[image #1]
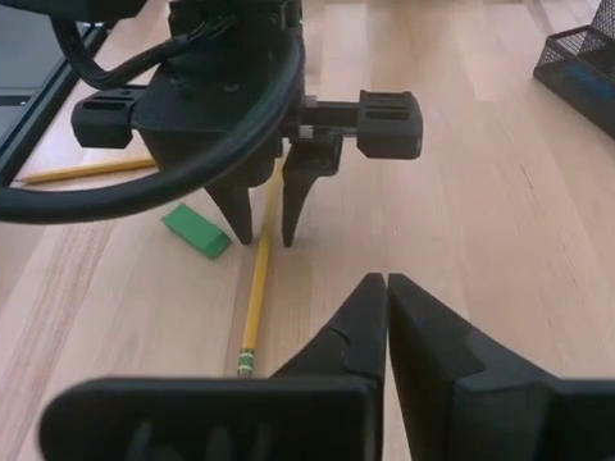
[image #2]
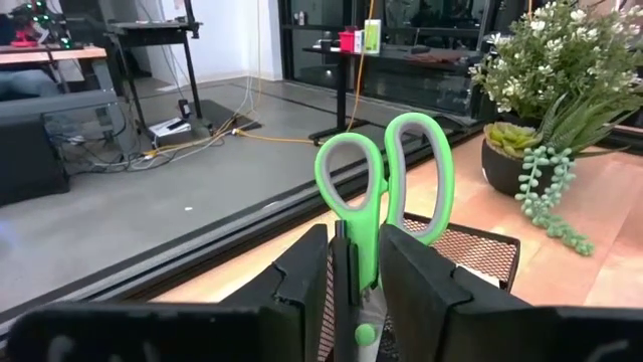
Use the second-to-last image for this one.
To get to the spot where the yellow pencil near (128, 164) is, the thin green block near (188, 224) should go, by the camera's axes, 0.062 metres left, 0.047 metres up and 0.039 metres forward.
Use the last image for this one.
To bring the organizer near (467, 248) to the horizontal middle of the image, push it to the left.
